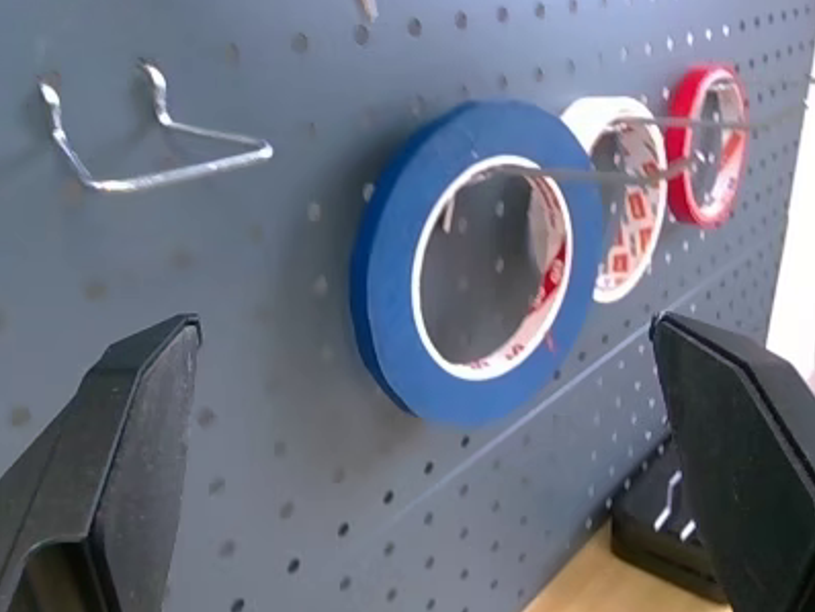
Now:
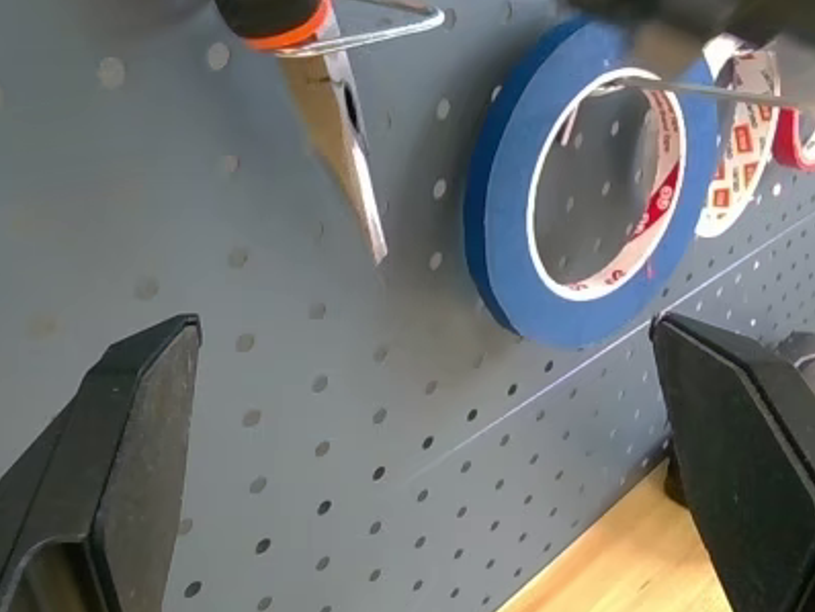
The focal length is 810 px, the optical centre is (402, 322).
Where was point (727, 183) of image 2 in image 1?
[625, 248]
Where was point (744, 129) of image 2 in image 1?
[636, 197]
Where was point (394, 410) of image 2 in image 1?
[301, 503]
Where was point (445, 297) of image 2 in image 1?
[340, 389]
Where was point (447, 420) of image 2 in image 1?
[361, 506]
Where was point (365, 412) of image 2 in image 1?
[270, 508]
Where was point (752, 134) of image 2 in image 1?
[644, 200]
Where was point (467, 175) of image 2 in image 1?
[349, 268]
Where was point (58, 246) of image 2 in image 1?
out of view
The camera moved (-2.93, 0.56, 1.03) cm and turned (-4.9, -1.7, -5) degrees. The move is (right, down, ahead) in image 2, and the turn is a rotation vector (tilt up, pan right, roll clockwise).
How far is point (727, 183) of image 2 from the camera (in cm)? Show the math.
Same point in image 1: (625, 248)
Lens distortion: small
With the camera's turn undone = (625, 248) rotated by (4.9, 1.7, 5) degrees = (662, 198)
Parallax in x = 662 - 727 = -65 px
Pixels from centre = 662 - 402 = 260 px
Depth = (focal length · move right - pixels from centre · move ahead) / parallax = (810 · (-2.93) - 260 · 1.03) / (-65) = (-2373.3 - 267.8) / (-65) = -2641.1 / (-65) = 40.6 cm
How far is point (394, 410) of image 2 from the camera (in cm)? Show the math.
Same point in image 1: (301, 503)
Lens distortion: small
With the camera's turn undone = (301, 503) rotated by (4.9, 1.7, 5) degrees = (315, 423)
Parallax in x = 315 - 394 = -79 px
Pixels from centre = 315 - 402 = -87 px
Depth = (focal length · move right - pixels from centre · move ahead) / parallax = (810 · (-2.93) - (-87) · 1.03) / (-79) = (-2373.3 - (-89.61)) / (-79) = -2283.69 / (-79) = 28.9 cm
